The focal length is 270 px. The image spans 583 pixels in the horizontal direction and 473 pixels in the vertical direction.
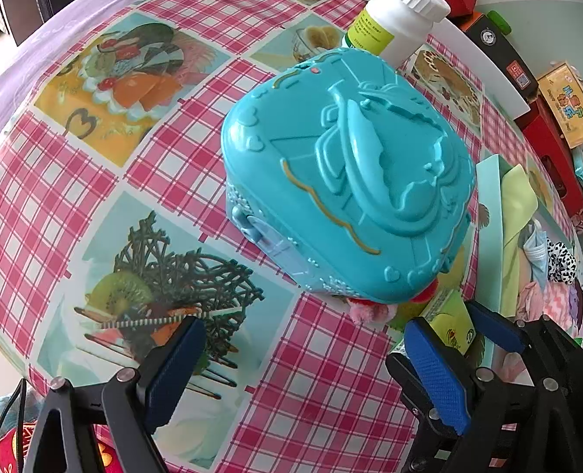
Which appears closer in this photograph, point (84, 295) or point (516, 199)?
point (84, 295)

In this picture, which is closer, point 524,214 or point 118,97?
point 118,97

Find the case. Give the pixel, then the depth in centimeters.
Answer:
(348, 165), 6.5 centimeters

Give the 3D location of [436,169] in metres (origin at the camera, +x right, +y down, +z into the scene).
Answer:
(0.046, -0.022, 0.074)

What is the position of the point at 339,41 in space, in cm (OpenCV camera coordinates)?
(4.5, -19.3, 20.7)

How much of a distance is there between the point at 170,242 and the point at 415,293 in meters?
0.117

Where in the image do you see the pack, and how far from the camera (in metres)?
(452, 317), 0.143 metres

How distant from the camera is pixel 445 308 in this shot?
14.5cm

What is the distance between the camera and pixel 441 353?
0.076m

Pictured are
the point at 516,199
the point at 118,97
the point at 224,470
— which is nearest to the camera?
the point at 224,470

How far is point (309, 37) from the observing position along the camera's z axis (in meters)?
0.194

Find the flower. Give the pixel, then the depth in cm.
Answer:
(369, 311), 13.5 cm

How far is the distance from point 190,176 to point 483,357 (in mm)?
233

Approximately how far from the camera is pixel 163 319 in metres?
0.118

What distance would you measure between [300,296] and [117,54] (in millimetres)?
217

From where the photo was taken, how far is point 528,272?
188 mm

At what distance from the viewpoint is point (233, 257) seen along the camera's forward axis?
0.138 m

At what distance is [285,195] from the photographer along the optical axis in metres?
0.064

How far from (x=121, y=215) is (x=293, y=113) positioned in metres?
0.111

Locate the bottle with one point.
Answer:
[395, 22]

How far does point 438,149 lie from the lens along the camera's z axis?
0.075m
